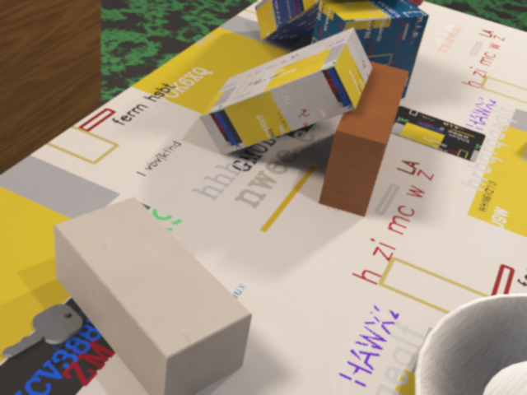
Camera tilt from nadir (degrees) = 53
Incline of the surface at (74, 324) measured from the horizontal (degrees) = 1
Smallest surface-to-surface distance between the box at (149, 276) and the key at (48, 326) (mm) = 4
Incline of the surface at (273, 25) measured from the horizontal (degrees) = 89
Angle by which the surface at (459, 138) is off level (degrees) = 0
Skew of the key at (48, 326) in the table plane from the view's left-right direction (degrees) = 48
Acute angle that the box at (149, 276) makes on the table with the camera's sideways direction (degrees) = 50
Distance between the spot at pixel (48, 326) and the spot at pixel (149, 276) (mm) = 70
